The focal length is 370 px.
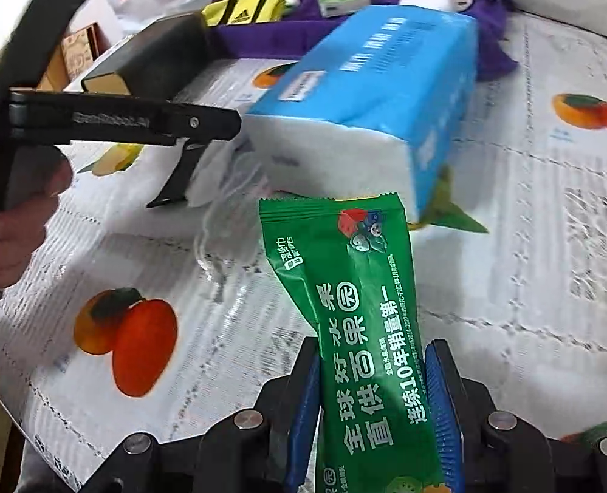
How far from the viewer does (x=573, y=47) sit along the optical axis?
0.260 m

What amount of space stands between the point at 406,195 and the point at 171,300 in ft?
0.428

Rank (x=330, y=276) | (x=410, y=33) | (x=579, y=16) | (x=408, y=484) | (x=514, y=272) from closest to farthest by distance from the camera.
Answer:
(x=408, y=484), (x=330, y=276), (x=514, y=272), (x=410, y=33), (x=579, y=16)

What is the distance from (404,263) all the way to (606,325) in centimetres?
10.0

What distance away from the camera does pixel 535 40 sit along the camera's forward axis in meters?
0.273

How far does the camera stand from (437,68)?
164 millimetres

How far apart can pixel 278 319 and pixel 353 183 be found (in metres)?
0.073

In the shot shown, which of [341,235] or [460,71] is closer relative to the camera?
[341,235]

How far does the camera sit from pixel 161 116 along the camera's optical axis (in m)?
0.155

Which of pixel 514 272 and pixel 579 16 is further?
pixel 579 16

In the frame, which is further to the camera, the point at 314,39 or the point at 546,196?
the point at 314,39

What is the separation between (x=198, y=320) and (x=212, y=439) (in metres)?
0.110

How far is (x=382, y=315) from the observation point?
0.120 m

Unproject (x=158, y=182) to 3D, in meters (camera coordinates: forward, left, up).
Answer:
(0.252, 0.105, 0.045)

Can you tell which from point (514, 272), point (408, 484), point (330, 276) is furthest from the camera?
point (514, 272)

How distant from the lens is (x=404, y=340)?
0.115m

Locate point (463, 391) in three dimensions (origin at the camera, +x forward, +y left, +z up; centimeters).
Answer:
(8.2, -3.9, -3.7)

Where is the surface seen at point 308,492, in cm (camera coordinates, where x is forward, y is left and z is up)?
(11.9, 0.2, -9.2)

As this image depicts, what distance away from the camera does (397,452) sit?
97mm

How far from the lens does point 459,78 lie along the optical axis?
0.635 feet

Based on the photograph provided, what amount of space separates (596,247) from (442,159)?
9.6 centimetres

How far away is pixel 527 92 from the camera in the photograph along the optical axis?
8.81 inches

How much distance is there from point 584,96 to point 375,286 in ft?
0.806
